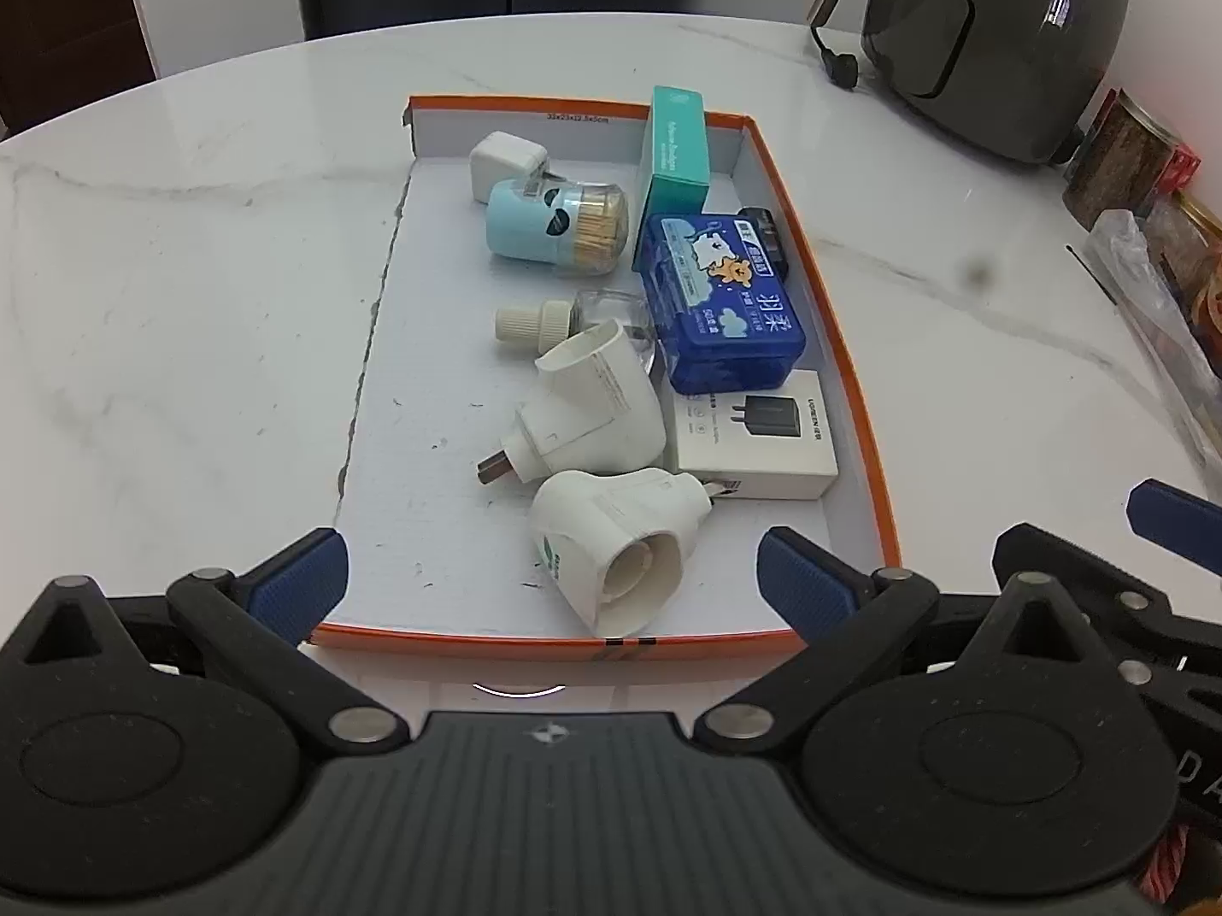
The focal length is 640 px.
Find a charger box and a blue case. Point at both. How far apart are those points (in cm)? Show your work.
Charger box: pixel (763, 443), depth ≈ 27.0 cm
Blue case: pixel (725, 320), depth ≈ 26.5 cm
Difference in the image plane ≈ 5.7 cm
Depth difference = 27.0 − 26.5 = 0.5 cm
Total distance = √(difference in the image plane² + depth difference²) = √(5.7² + 0.5²) = 5.7 cm
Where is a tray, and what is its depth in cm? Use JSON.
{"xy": [445, 571], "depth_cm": 25.7}
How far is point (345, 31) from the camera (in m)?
1.184
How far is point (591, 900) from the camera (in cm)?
3.8
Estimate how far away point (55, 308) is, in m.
0.329
